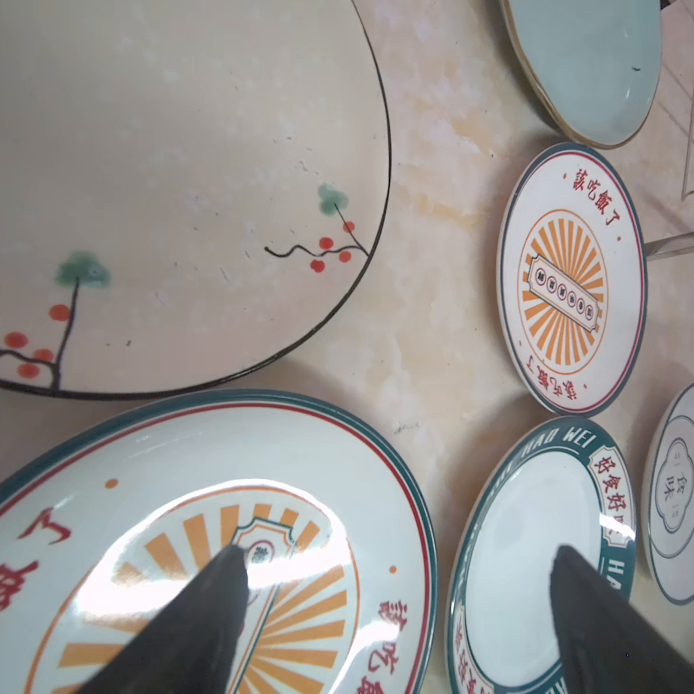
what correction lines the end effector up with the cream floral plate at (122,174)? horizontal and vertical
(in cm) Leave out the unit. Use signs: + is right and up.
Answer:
(-9.9, 7.7)
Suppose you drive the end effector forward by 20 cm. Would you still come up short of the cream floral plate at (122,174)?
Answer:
No.
